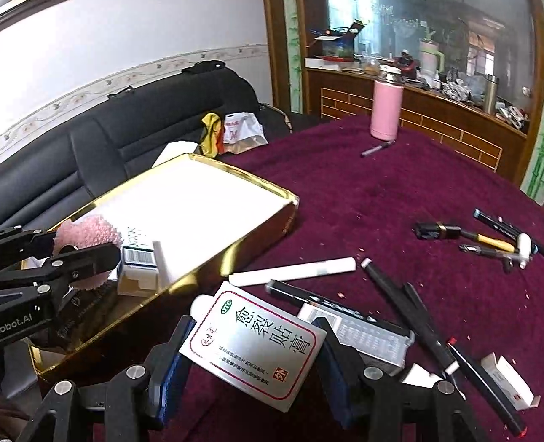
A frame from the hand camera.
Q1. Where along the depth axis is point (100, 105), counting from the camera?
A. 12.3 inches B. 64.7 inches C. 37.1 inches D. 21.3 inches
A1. C

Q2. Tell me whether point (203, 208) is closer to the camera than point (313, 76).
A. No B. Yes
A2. B

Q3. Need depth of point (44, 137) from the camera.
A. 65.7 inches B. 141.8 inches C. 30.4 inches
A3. C

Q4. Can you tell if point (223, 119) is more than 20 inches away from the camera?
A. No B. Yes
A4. B

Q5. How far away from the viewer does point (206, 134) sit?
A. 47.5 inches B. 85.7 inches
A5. A

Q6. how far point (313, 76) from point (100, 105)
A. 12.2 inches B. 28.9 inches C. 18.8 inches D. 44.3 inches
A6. D

